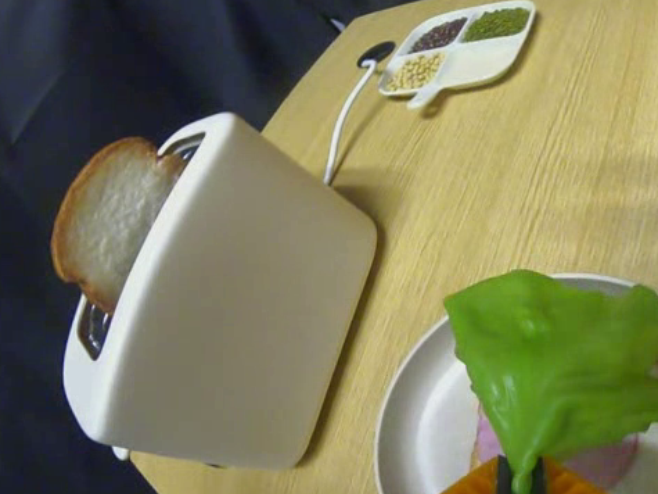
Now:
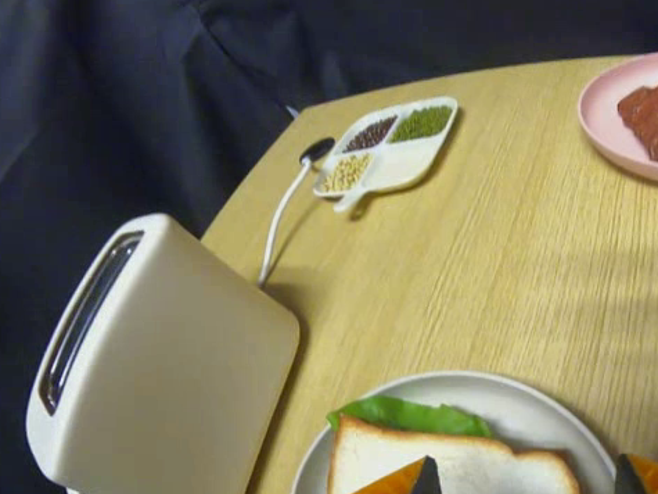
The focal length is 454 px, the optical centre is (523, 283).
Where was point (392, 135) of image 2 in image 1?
[464, 35]
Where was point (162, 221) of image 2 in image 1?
[226, 119]
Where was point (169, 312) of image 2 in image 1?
[234, 217]
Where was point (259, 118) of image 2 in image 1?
[303, 33]
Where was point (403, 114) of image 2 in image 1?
[473, 16]
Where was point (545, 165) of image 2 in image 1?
[640, 67]
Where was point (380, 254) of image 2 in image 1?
[462, 152]
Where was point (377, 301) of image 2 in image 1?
[463, 203]
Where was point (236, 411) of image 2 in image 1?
[308, 327]
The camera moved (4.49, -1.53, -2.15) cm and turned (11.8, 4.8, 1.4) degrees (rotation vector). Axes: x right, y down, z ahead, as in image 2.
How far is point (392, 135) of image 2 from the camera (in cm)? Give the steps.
Match in image 1: (464, 35)
Lens distortion: too large to triangulate
Depth ≈ 47.8 cm
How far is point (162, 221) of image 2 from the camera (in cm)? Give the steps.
Match in image 1: (226, 119)
Lens distortion: too large to triangulate
Depth ≈ 21.6 cm
